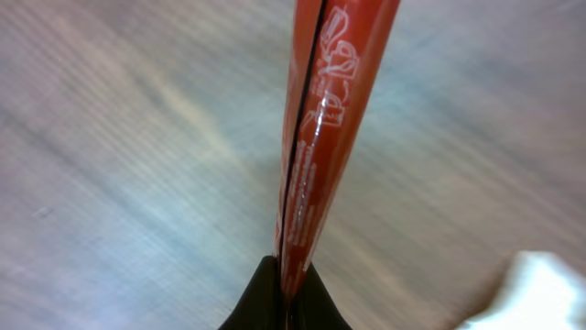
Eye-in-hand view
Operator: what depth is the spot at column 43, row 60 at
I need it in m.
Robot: 0.167 m
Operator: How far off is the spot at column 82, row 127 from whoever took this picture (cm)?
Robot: 17.5 cm
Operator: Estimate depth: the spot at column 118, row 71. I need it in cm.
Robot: 16.7 cm
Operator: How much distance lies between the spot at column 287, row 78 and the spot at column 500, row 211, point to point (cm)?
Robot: 14.5 cm
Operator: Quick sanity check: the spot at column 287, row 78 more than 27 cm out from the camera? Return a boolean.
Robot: false
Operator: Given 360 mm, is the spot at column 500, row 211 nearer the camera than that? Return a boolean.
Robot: true
